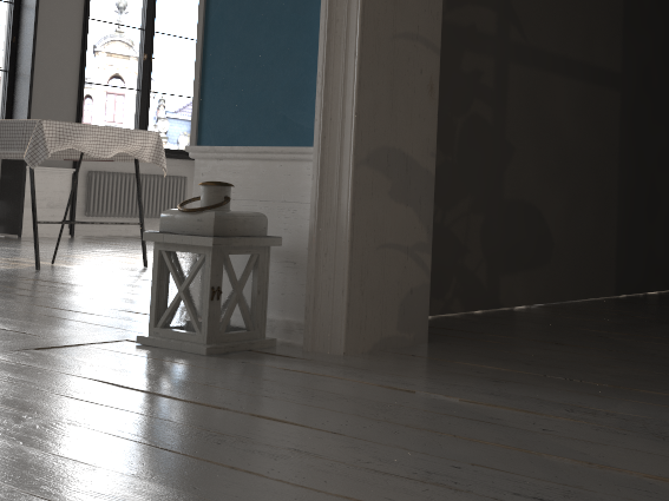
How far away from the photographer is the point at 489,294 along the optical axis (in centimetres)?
447

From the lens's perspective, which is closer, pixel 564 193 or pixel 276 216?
pixel 276 216

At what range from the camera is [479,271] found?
440cm

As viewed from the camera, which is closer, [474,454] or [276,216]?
[474,454]

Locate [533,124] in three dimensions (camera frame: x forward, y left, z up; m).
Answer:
(4.69, -0.91, 0.57)

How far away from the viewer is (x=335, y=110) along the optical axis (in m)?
3.04

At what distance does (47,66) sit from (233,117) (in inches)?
242

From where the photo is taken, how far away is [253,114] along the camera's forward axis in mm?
3302

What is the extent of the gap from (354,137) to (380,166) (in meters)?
0.15

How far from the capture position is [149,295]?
14.8 feet

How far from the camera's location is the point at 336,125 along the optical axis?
304cm

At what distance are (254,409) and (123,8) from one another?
157ft

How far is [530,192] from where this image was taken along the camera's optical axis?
15.4 ft

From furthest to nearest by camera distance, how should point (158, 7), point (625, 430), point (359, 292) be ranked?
point (158, 7) > point (359, 292) > point (625, 430)

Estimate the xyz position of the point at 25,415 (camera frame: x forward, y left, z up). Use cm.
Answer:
(211, 59, -31)

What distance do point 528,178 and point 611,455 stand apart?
285cm

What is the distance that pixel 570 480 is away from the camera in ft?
5.83

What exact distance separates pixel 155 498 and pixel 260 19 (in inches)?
79.6

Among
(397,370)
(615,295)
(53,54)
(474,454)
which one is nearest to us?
(474,454)

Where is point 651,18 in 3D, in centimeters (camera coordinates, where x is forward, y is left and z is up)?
(567, -178, 130)

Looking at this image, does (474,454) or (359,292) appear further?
(359,292)

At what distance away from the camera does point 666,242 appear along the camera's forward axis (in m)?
5.95

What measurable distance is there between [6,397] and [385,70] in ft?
4.71
